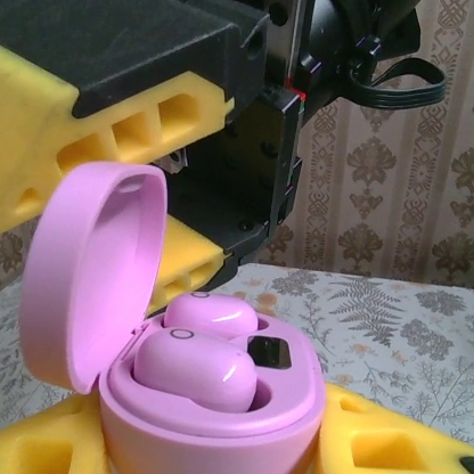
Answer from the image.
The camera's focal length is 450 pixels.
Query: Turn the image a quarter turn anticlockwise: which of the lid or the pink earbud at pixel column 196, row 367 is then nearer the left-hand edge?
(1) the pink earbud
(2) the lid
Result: 2
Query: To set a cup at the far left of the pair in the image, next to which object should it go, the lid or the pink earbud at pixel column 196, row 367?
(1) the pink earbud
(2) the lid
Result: 2
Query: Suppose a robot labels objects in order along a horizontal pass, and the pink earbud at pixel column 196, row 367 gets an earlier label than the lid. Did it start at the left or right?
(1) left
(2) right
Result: 2
